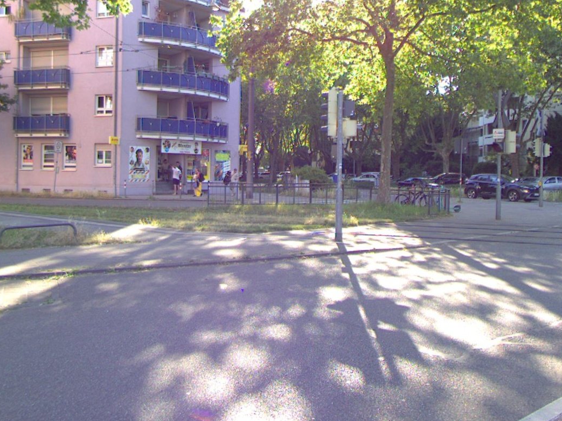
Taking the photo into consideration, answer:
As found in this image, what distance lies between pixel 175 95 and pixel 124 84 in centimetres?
387

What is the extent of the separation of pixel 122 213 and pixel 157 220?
9.07 ft

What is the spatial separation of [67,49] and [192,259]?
1017 inches

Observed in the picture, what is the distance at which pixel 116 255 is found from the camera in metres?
9.39

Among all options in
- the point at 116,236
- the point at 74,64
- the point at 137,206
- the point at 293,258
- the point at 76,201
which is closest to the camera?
the point at 293,258

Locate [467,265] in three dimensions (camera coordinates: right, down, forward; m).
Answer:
(3.16, 0.89, 9.27)

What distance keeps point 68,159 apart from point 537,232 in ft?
84.6

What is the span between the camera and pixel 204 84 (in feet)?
108

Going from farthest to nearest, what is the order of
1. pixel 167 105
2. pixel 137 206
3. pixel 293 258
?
pixel 167 105 > pixel 137 206 > pixel 293 258

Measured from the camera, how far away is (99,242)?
11156mm

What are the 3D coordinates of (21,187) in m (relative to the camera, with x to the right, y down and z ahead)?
(-14.62, -1.26, 29.28)

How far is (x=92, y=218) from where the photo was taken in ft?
47.6

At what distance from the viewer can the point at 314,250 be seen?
34.6ft

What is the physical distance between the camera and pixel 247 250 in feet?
33.5

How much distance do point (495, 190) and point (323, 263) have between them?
2520 cm

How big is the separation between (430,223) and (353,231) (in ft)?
10.9

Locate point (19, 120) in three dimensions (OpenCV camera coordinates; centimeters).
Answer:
(-1561, -514, 3075)

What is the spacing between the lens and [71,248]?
10.2 m

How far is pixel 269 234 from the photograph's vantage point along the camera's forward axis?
12728mm

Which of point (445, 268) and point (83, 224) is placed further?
point (83, 224)

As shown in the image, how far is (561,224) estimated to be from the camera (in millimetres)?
16592

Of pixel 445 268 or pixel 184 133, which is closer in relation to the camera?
pixel 445 268
